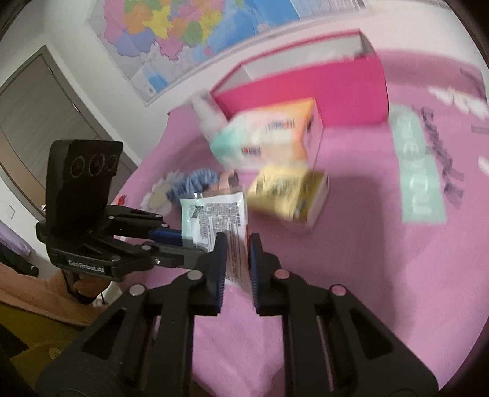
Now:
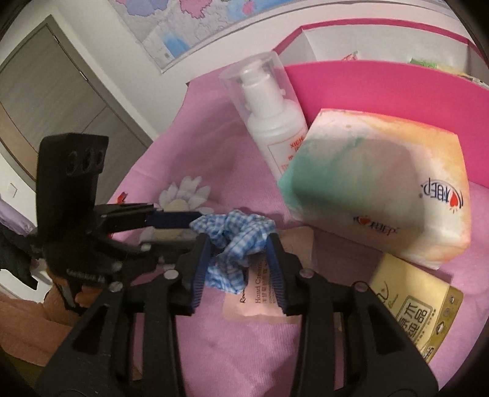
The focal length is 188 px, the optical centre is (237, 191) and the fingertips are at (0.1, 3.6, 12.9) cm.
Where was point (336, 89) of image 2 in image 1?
[251, 97]
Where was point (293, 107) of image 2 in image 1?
[220, 114]
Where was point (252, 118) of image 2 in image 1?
[200, 123]
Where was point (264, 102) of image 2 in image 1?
[203, 113]
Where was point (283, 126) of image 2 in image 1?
[214, 124]
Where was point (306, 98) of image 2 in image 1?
[229, 108]
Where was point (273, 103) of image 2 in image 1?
[208, 113]
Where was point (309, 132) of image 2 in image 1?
[227, 124]
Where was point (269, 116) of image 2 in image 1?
[207, 120]
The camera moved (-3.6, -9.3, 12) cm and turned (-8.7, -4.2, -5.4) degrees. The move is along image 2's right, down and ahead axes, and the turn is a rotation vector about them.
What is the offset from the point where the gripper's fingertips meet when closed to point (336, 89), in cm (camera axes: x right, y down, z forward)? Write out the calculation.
Same point in image 1: (251, 97)
Lens distortion: too large to triangulate
Estimated depth ≈ 11.3 cm
Right of the camera ≈ 7.5 cm
Down from the camera ≈ -7.8 cm
From the fingertips = (right, down, depth) − fingertips = (7.5, -7.8, 11.3) − (0.1, 3.6, 12.9) = (7.4, -11.4, -1.6) cm
Between the fingers? no
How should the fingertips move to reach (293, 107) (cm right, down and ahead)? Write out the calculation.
Same point in image 1: (220, 114)
Lens distortion: too large to triangulate
Estimated depth ≈ 11.9 cm
Right of the camera ≈ 3.9 cm
Down from the camera ≈ -5.9 cm
From the fingertips = (right, down, depth) − fingertips = (3.9, -5.9, 11.9) − (0.1, 3.6, 12.9) = (3.8, -9.5, -1.0) cm
Between the fingers? no
